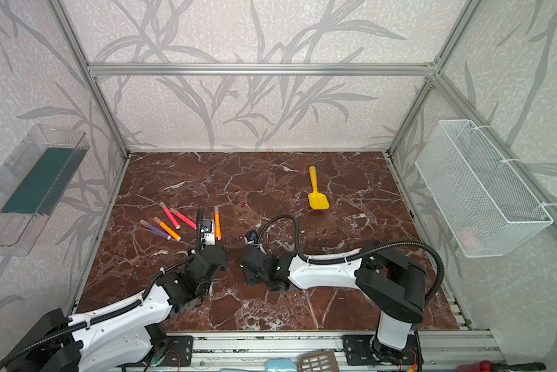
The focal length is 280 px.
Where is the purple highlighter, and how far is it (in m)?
(144, 223), 1.001 m
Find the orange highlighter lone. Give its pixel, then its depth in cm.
(177, 237), 96.4 cm
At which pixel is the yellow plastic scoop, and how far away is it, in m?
(317, 200), 1.060 m
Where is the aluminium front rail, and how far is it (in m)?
(208, 347), 0.768 m
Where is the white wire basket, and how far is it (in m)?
(482, 219), 0.781 m
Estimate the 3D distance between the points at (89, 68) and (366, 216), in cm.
110.1
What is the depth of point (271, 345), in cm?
76.7
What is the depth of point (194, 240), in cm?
96.6
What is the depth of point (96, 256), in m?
0.935
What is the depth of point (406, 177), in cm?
119.1
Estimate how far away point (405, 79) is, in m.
1.028
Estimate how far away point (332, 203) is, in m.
1.066
